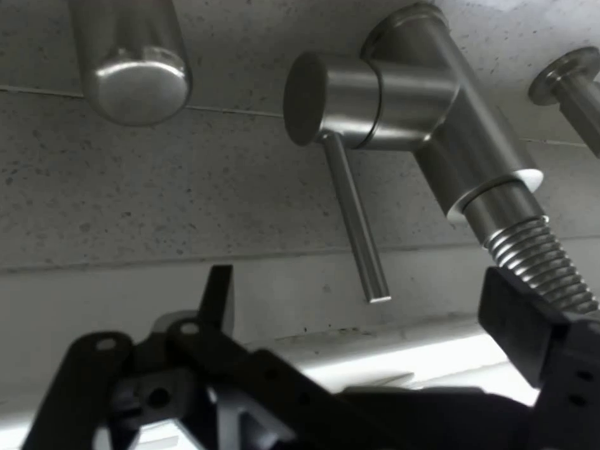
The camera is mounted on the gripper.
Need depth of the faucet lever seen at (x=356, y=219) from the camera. Roughly 19.8 cm
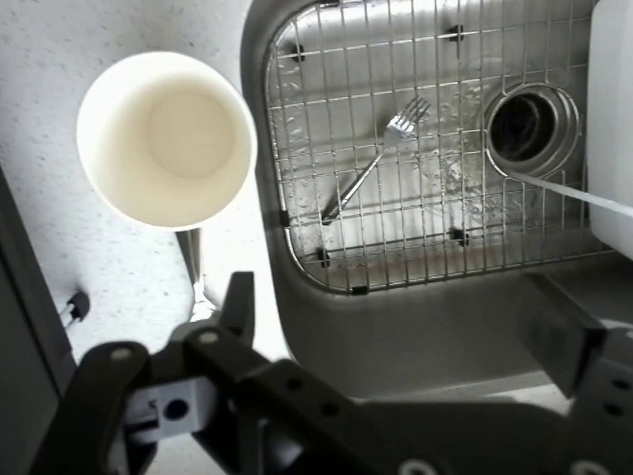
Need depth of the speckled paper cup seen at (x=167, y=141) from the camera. Roughly 35.1 cm
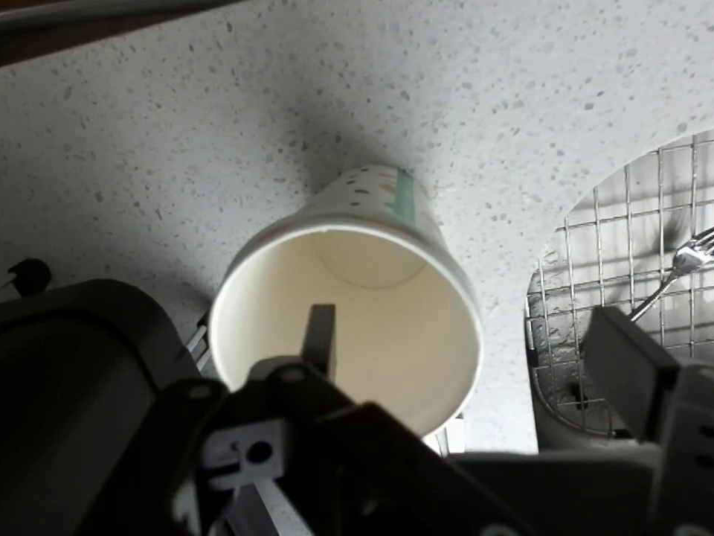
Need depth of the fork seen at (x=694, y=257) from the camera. Roughly 48.3 cm
